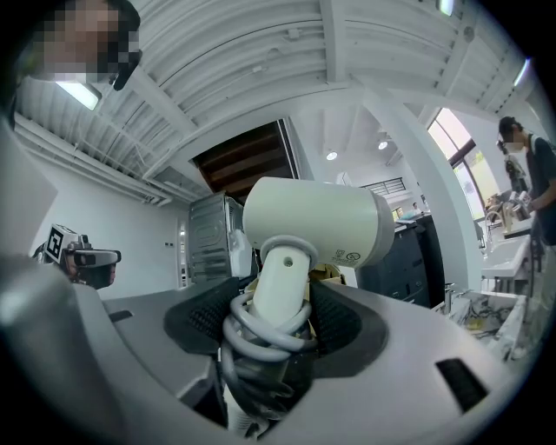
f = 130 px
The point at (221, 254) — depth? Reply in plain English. Looking through the camera, the point at (221, 254) is about 104 cm away.
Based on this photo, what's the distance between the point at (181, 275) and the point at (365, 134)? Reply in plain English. The point at (181, 275) and the point at (365, 134) are 746 cm apart.
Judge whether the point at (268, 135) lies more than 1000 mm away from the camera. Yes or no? Yes
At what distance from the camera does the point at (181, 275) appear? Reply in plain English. In camera coordinates, the point at (181, 275) has a depth of 221 cm.
